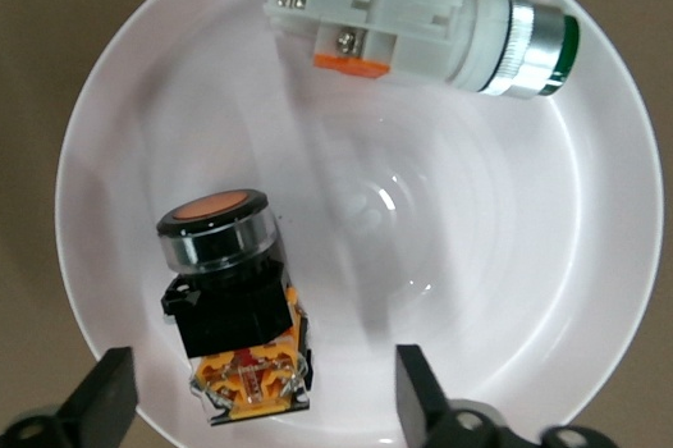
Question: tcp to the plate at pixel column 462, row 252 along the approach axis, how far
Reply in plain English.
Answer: Looks like 0.7 cm.

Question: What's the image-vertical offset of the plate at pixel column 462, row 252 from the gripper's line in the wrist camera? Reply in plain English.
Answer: Estimate: 3.4 cm up.

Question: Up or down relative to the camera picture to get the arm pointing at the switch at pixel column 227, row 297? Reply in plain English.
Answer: Looks like up.

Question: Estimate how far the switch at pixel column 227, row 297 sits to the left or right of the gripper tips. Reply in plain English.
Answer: Looks like 1.0 cm left.

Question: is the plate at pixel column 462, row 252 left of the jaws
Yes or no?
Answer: no

